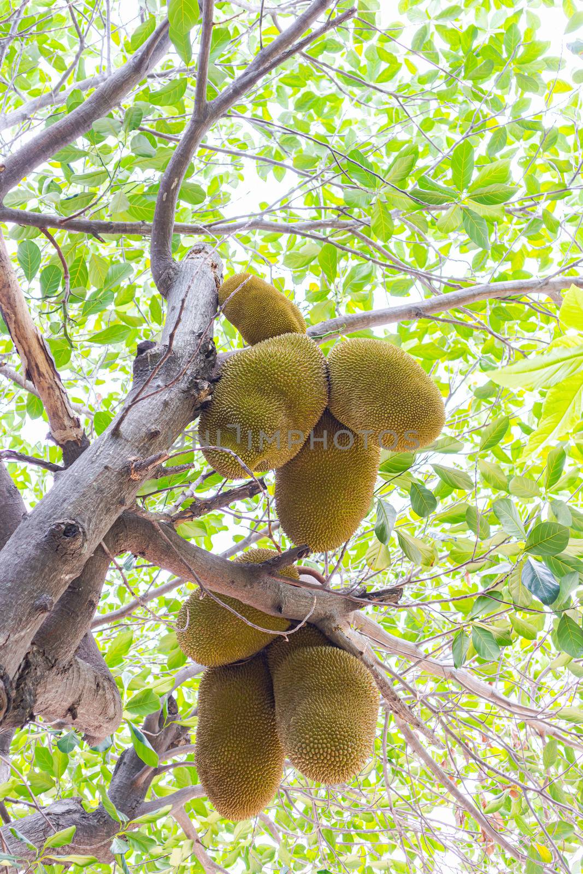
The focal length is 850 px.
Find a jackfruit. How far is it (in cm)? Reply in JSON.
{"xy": [239, 739], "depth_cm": 195.3}
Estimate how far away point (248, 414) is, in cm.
189.9
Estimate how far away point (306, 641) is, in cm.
205.0
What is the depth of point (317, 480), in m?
2.04
